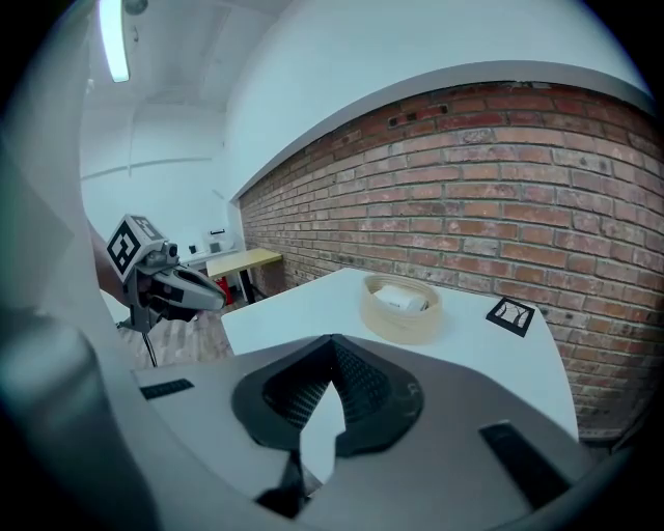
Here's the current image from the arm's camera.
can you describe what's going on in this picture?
it's a fisheye view over a gripper's dark jaws towards a white table by a red brick wall. on the table there's a round, cream-coloured container with a white item inside, plus a flat black square frame. off to the left there's another gripper-like device with a black and white marker cube, and a yellowish table further back.
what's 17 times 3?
it's 51
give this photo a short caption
gripper view of a white table by a brick wall
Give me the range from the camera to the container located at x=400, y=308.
about 0.277 m
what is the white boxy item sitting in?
a round cream container
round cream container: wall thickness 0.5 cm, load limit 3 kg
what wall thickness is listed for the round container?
the wall thickness is listed as 0.5 cm.
